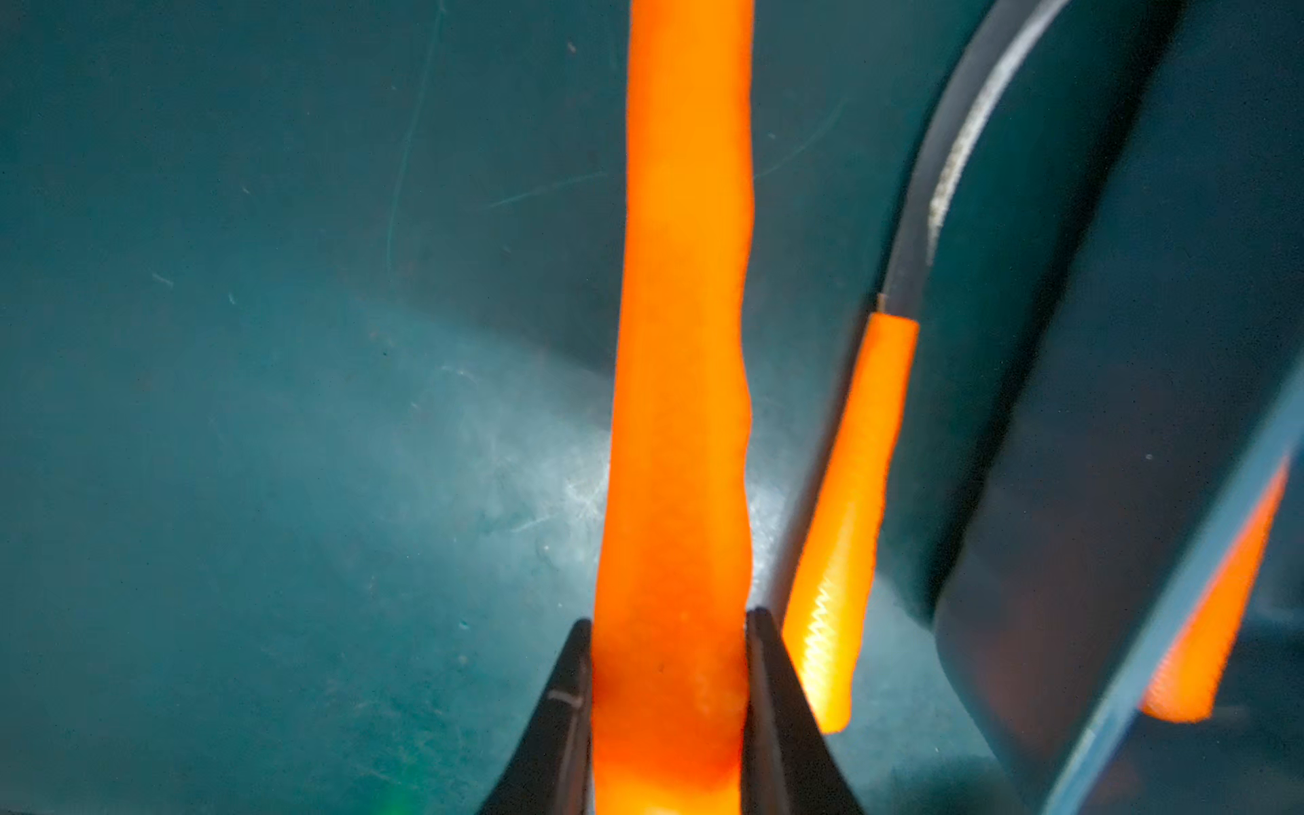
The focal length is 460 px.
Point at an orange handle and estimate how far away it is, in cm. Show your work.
Pixel: (835, 567)
Edge pixels: (813, 515), (880, 527)
Apparent size = sqrt((880 - 813)**2 + (527 - 515)**2) = 68 px
True size ~ 2.2 cm
Depth = focal length * true size / apparent size = 460 * 2.2 / 68 = 14.9 cm
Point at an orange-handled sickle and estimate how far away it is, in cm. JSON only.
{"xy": [1184, 683], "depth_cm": 15.7}
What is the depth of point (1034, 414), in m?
0.135
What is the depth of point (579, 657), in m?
0.081
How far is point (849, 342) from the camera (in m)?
0.146
